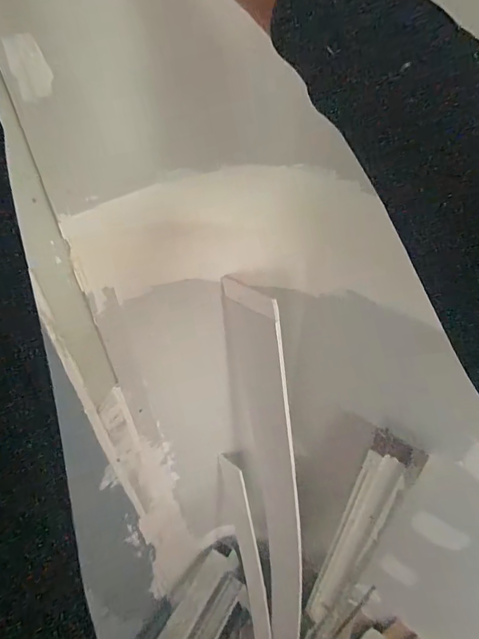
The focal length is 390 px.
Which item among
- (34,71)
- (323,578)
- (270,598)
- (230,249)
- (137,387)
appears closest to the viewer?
(34,71)

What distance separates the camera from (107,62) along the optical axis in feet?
1.329

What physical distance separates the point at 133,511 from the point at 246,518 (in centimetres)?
33.5

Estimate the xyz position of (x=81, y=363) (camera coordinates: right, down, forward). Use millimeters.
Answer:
(-241, 67, 590)

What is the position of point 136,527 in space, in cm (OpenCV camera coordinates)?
(-25.3, 51.1, 95.0)

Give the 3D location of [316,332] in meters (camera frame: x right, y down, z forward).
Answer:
(0.133, 0.023, 0.669)

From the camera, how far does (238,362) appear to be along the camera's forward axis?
757mm

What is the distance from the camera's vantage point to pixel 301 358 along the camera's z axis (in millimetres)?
726

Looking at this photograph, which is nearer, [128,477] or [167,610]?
[128,477]

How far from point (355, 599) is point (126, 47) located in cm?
134.7

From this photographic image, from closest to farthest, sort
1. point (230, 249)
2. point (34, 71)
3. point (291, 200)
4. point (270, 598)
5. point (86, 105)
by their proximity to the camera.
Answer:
1. point (34, 71)
2. point (86, 105)
3. point (291, 200)
4. point (230, 249)
5. point (270, 598)

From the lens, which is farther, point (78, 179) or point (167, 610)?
point (167, 610)

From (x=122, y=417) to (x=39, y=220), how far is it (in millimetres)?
413

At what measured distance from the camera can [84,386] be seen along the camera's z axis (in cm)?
61.6

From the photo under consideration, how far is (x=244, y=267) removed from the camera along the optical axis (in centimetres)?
61.1

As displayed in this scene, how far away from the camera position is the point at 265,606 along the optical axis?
1.226 m

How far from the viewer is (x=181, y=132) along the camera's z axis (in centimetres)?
47.7

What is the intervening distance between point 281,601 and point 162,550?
39.1 centimetres

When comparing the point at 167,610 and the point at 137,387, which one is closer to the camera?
the point at 137,387

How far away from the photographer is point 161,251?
22.53 inches

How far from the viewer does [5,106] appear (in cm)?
37.1

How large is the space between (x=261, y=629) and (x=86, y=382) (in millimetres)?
1199

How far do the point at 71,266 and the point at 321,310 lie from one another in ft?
1.242
